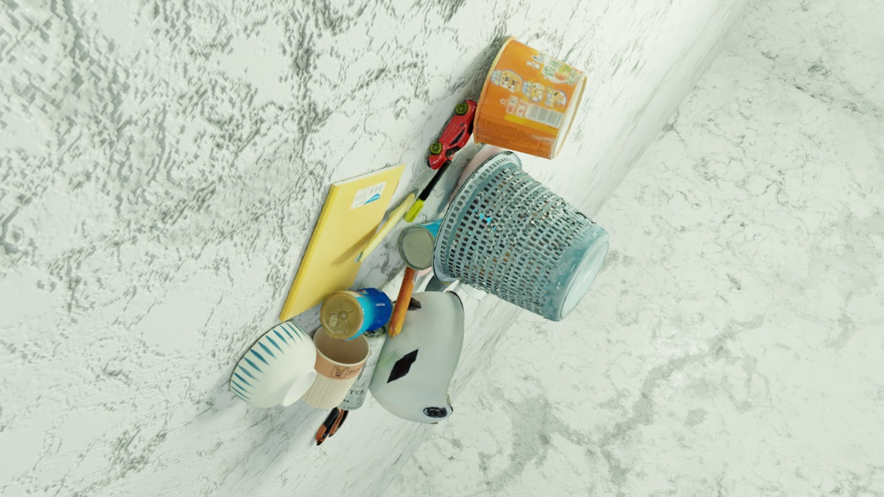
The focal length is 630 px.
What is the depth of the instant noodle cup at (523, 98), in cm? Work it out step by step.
Edge pixels: (547, 54), (509, 149)
Real size parallel to the image plane ≈ 13.8 cm
Size in pixels = √((547 - 509)² + (149 - 54)²) = 102 px
Distance = focal length × real size / size in pixels = 630 × 13.8 / 102 = 85.2 cm
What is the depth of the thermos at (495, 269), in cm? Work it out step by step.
Edge pixels: (459, 229), (525, 307)
Real size parallel to the image plane ≈ 24.0 cm
Size in pixels = √((525 - 459)² + (307 - 229)²) = 102 px
Distance = focal length × real size / size in pixels = 630 × 24.0 / 102 = 148.2 cm
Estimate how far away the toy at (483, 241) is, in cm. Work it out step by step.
Edge pixels: (507, 166), (507, 300)
Real size parallel to the image plane ≈ 26.0 cm
Size in pixels = 300 - 166 = 134 px
Distance = focal length × real size / size in pixels = 630 × 26.0 / 134 = 122.2 cm
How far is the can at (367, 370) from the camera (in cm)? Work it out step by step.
Edge pixels: (377, 329), (348, 410)
Real size parallel to the image plane ≈ 13.8 cm
Size in pixels = √((377 - 348)² + (410 - 329)²) = 86 px
Distance = focal length × real size / size in pixels = 630 × 13.8 / 86 = 101.1 cm
